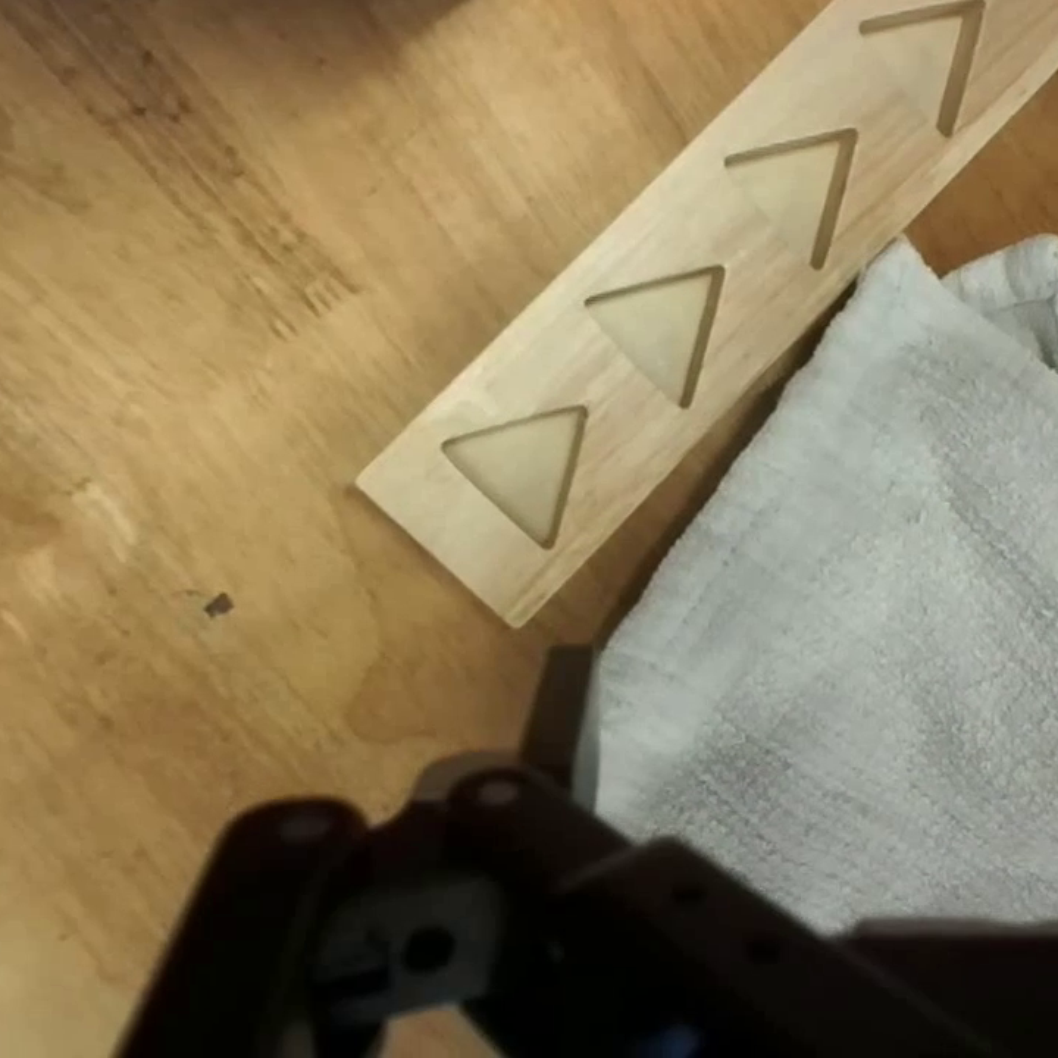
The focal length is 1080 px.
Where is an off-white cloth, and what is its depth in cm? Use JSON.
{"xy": [1026, 504], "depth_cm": 29.7}
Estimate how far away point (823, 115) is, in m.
0.268
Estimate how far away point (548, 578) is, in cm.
26.1
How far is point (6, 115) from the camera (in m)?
0.236
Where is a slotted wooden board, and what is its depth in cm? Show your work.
Pixel: (823, 159)
Endpoints: (650, 184), (803, 331)
Apparent size = sqrt((803 - 650)**2 + (331 - 184)**2) = 212 px
Physical size ~ 5.2 cm
Distance from the camera = focal length * physical size / apparent size = 1080 * 5.2 / 212 = 26.5 cm
